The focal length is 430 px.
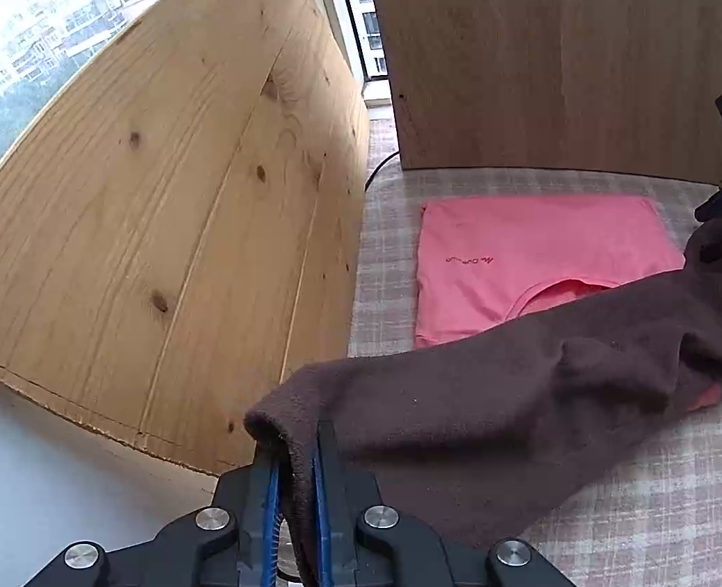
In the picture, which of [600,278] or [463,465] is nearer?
[463,465]

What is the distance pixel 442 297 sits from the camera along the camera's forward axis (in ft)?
1.13

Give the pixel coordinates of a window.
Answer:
(13,53)

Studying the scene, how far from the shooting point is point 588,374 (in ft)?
0.59

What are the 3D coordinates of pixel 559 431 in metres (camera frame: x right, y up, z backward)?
(0.095, -0.062, -0.178)

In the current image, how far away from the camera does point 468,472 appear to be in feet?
0.53

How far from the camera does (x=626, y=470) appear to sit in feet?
0.84

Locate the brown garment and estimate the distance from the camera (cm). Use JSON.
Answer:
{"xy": [548, 400], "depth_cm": 17.6}

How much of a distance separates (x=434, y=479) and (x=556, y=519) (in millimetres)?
166

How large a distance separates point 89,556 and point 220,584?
0.02 metres

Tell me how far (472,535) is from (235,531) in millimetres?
127

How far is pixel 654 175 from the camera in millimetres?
401

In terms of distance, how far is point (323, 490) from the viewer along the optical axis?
8.4 cm

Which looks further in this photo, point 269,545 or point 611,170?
point 611,170

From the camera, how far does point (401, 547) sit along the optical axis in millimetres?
64

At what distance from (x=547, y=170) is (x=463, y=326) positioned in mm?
226

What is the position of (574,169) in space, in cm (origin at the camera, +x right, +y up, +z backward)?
(24.2, 13.9, -42.2)

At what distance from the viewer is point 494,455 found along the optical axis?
167mm

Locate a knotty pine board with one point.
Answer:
[166,212]

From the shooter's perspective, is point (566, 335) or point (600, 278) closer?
point (566, 335)
